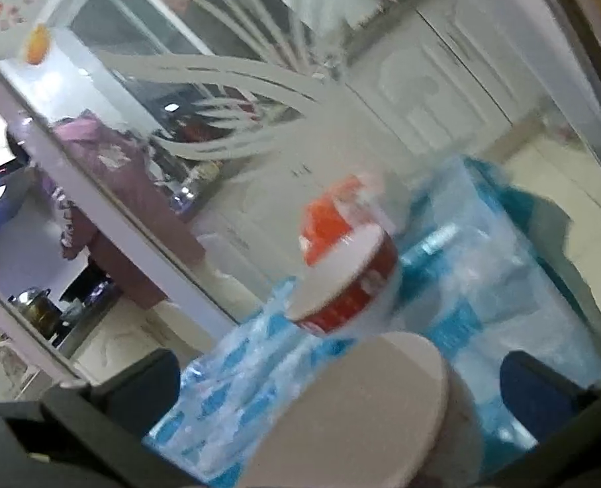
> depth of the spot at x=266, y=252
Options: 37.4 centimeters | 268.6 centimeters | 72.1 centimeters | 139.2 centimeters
72.1 centimeters
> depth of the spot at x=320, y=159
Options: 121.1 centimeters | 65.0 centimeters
65.0 centimeters
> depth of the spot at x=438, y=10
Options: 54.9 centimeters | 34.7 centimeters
54.9 centimeters
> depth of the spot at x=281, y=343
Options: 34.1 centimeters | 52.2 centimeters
52.2 centimeters
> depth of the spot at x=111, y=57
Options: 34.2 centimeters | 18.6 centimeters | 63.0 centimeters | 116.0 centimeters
63.0 centimeters
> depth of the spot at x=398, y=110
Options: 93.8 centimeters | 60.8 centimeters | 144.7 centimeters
60.8 centimeters
